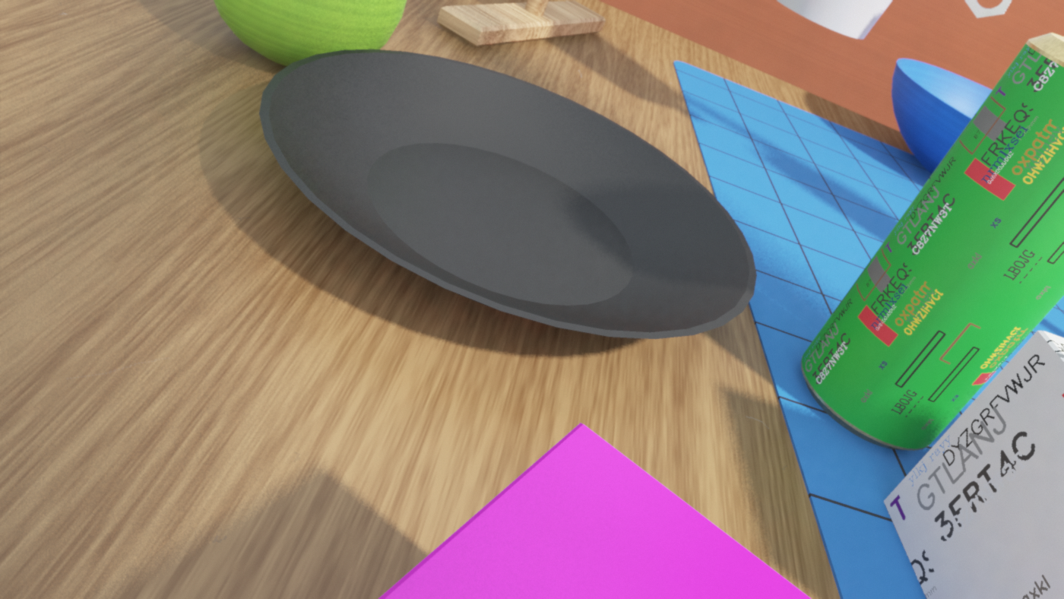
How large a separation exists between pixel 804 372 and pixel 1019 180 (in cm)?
9.6

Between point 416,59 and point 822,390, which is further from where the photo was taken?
point 416,59

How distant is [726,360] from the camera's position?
0.29 metres

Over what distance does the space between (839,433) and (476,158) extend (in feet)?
0.58

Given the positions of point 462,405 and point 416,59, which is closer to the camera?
point 462,405

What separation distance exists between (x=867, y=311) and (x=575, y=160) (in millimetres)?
147

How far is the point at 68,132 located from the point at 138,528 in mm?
155

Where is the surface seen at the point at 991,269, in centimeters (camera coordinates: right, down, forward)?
(13.6, -0.9, 24.1)

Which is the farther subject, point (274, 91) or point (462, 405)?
point (274, 91)

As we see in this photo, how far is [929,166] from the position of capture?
60.2 cm

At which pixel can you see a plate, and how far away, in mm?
(508, 194), 327 mm

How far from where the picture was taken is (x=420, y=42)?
17.46 inches

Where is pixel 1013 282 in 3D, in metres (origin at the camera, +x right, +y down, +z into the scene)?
(0.142, -0.005, 0.241)

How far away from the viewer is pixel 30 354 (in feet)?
0.61

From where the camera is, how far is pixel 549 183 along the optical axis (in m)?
0.35

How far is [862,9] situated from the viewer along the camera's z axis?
0.42 m

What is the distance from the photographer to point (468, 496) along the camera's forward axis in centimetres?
19.9

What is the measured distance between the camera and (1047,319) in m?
0.45
